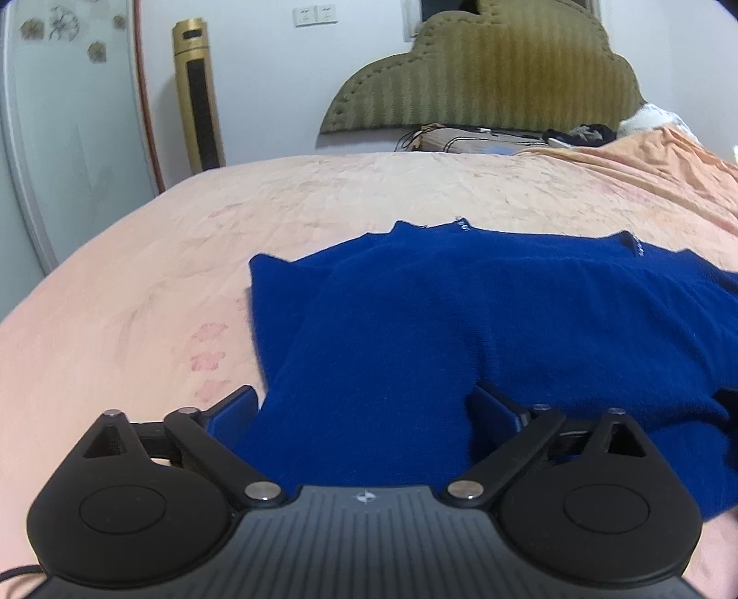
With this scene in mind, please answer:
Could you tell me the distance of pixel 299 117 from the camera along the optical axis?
3.952 ft

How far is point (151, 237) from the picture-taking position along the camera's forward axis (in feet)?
1.078

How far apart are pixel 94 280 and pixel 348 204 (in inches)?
10.86

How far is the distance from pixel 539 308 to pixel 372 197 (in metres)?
0.255

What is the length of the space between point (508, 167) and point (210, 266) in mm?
499

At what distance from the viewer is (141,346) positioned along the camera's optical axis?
0.580 feet

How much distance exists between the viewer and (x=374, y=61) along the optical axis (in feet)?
3.664

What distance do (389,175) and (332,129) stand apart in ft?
3.061

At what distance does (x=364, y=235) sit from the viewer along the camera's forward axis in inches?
10.83

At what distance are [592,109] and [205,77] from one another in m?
1.751

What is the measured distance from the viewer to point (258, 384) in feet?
0.521

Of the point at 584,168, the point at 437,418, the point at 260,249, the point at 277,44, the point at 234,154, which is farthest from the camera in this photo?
the point at 234,154

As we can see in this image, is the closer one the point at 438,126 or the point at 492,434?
the point at 492,434

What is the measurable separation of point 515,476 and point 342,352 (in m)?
0.098

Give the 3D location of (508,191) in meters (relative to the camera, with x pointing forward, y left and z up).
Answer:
(0.396, -0.181, 0.144)

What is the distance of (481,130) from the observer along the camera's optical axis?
1245mm

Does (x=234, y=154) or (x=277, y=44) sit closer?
(x=277, y=44)

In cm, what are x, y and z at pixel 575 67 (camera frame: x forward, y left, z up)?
(113.6, -100.9, 114.4)

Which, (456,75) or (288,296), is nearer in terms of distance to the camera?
(288,296)

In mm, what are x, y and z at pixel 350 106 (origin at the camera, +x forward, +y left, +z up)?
(1184, 63, 771)

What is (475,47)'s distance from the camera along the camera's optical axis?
1.078 m

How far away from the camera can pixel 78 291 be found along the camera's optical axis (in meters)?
0.236

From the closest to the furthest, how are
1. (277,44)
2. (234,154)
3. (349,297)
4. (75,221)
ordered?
(349,297), (75,221), (277,44), (234,154)
